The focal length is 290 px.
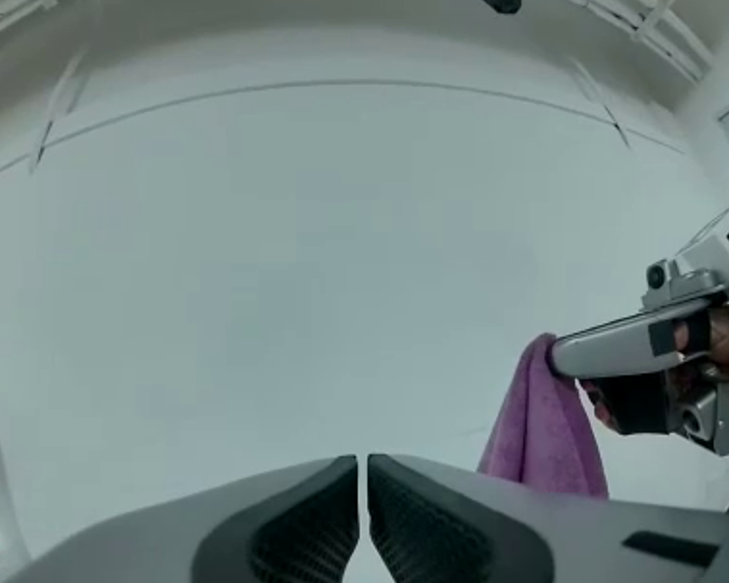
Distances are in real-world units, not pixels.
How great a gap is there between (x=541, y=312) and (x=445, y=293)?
0.288 meters

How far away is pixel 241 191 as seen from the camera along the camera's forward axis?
2.306 feet

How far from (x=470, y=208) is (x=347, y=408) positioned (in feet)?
2.046

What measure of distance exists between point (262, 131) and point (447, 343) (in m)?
0.772

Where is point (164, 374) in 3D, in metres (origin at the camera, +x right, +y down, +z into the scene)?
(-0.442, 0.176, 0.544)

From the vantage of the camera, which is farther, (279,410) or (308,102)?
(308,102)

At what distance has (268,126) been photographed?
2.558ft

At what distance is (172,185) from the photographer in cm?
67.9

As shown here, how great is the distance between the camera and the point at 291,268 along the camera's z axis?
661mm

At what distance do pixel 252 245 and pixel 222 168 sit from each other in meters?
0.261

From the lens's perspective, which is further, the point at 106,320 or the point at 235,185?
the point at 235,185

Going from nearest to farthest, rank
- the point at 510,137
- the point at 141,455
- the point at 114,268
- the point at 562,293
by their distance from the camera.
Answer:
the point at 141,455 → the point at 114,268 → the point at 562,293 → the point at 510,137

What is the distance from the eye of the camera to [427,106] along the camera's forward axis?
89.8 cm

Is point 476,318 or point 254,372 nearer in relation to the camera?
point 254,372

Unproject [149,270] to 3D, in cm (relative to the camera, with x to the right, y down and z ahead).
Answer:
(-52.0, -6.1, 60.6)

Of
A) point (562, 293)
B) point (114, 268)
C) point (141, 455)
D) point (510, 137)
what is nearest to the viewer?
point (141, 455)

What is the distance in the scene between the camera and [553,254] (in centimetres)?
79.2

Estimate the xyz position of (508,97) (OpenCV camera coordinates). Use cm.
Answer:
(58.2, -79.5, 101.0)

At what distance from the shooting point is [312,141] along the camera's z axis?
0.782 m

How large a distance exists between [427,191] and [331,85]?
0.501 metres

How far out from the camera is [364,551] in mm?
482

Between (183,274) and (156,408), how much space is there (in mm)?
315

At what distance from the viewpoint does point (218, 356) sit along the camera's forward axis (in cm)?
57.6
